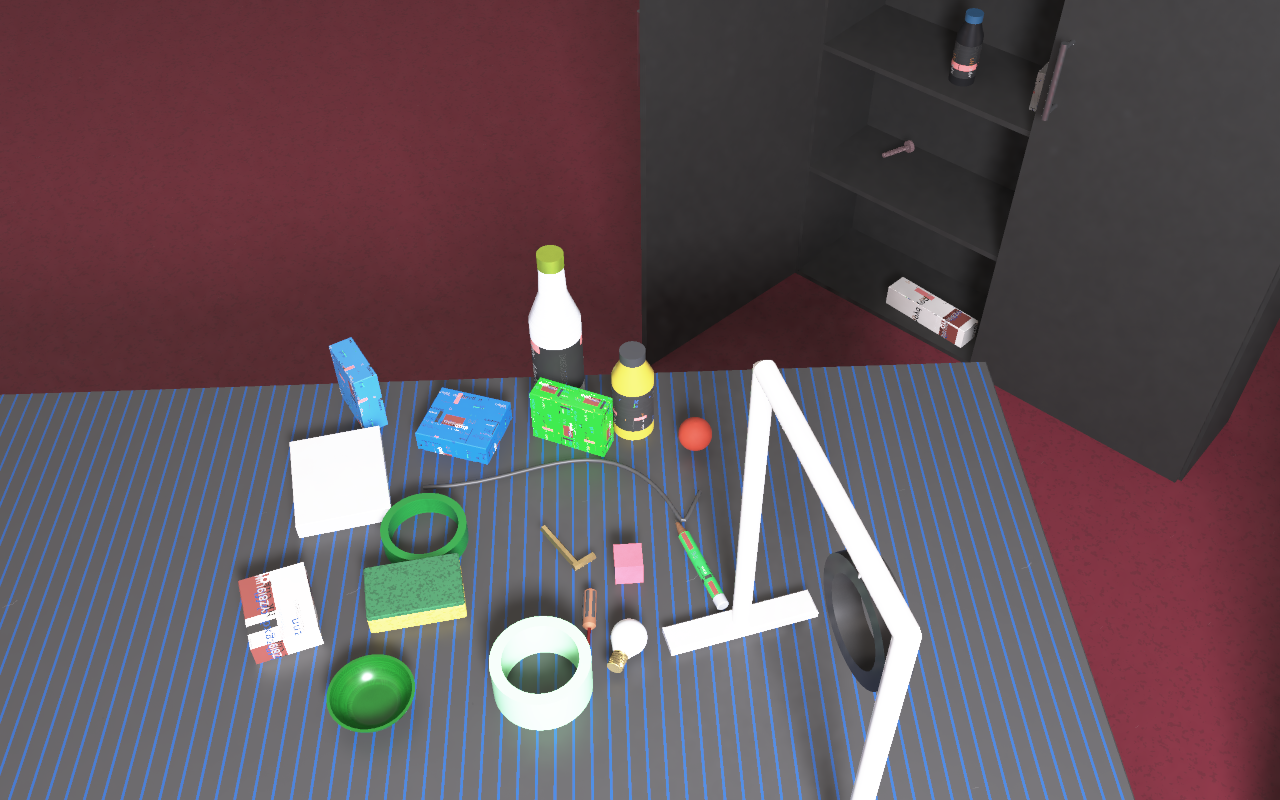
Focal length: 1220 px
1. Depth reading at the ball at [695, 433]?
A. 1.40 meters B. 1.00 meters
A
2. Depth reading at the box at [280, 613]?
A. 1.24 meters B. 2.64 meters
A
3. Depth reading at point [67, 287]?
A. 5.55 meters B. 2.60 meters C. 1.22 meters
B
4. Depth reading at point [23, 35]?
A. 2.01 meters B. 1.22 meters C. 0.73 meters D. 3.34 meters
D
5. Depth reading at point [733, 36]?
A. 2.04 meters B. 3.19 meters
A
